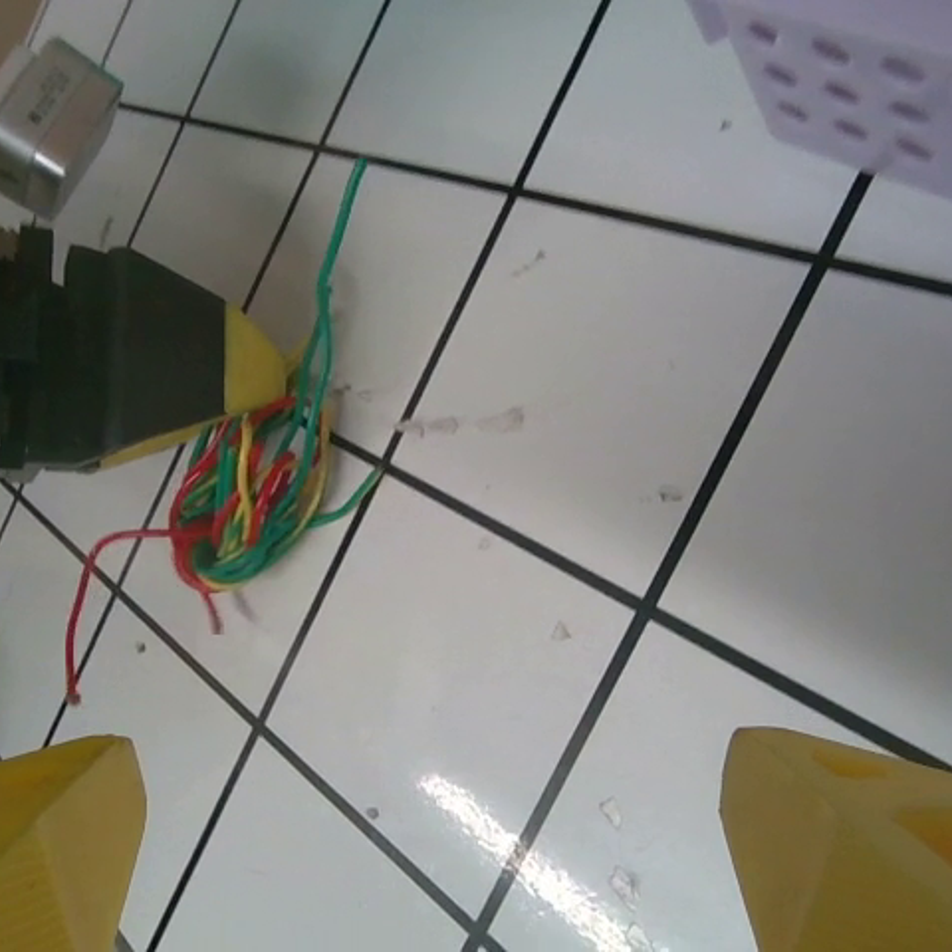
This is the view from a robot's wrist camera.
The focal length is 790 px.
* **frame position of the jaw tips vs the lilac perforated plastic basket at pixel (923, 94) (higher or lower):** lower
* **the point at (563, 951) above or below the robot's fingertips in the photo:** below
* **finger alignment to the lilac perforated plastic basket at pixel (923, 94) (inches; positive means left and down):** [-4, -3]
